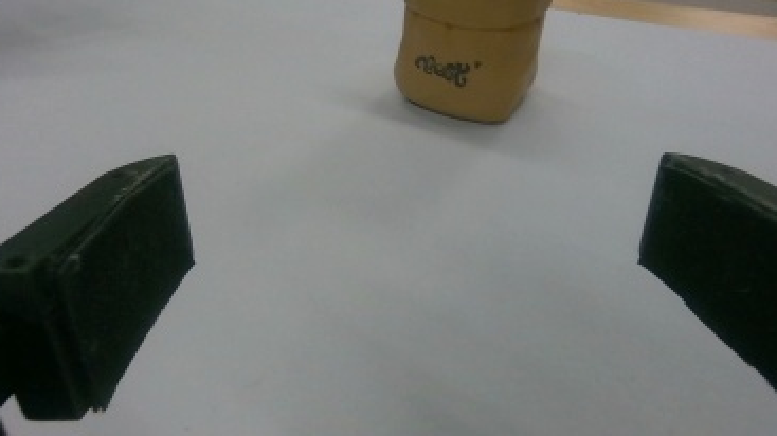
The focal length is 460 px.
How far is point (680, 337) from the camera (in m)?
0.158
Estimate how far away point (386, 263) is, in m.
0.195
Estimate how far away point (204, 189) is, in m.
0.240
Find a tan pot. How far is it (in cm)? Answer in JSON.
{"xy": [471, 28], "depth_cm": 23.0}
